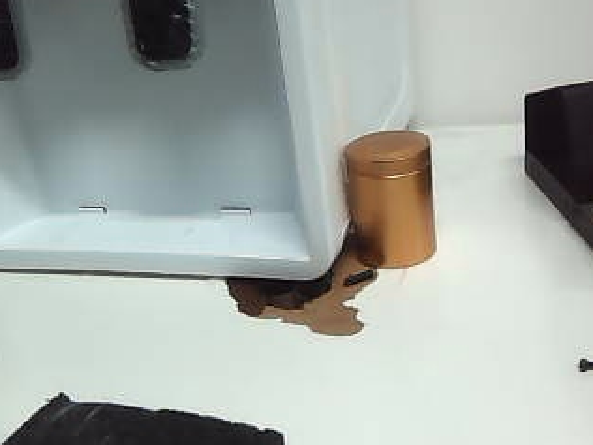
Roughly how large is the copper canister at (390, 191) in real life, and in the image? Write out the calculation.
Actual span ≈ 7.3 cm
Edges: (386, 131), (395, 264)
Span in the image = √((395 − 386)² + (264 − 131)²) = 133 px
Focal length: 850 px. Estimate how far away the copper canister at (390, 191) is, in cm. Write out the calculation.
Distance = focal length × actual span / span in the image = 850 × 7.3 / 133 = 46.7 cm
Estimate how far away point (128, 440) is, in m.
0.324
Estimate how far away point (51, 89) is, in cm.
51.0
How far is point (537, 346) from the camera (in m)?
0.391
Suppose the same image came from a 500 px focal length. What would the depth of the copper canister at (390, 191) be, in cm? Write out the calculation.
Distance = focal length × actual span / span in the image = 500 × 7.3 / 133 = 27.4 cm
